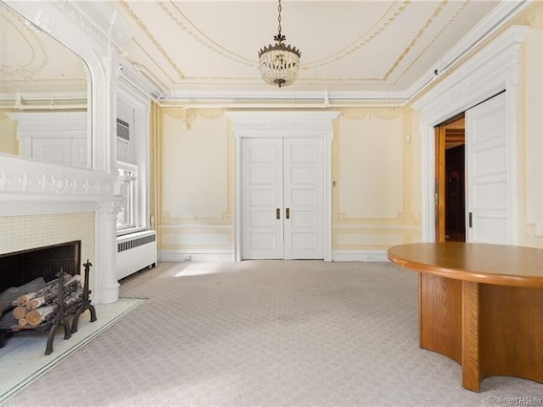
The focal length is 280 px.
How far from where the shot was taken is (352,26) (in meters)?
3.07

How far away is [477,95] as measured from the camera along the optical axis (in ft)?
10.1

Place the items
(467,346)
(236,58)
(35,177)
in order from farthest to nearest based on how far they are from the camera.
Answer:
(236,58)
(35,177)
(467,346)

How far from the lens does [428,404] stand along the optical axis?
1.44 m

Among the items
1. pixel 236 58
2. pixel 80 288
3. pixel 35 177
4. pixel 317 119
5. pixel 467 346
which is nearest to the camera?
pixel 467 346

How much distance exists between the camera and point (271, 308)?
2.81m

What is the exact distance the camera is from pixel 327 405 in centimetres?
146

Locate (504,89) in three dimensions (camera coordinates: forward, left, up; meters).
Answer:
(2.72, -2.33, 1.14)

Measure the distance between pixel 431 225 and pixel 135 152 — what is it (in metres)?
4.76

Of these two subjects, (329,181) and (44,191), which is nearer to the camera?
(44,191)

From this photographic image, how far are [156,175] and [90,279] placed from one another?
2.40 m

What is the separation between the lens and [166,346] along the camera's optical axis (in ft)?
6.92

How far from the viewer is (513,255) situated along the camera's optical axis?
5.61 feet

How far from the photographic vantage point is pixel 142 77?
4.29 m

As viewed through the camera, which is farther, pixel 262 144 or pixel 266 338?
pixel 262 144

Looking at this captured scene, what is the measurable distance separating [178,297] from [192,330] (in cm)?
90

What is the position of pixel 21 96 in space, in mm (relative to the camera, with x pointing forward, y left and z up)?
(2141, 1825, 780)

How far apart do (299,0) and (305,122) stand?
2.38 m

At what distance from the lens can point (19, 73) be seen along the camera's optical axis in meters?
2.12

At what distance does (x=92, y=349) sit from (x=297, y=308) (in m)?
1.71

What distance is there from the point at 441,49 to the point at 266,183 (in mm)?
3202

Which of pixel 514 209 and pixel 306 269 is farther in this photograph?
pixel 306 269

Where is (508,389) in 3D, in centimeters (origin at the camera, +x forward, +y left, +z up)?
(153, -133, -105)
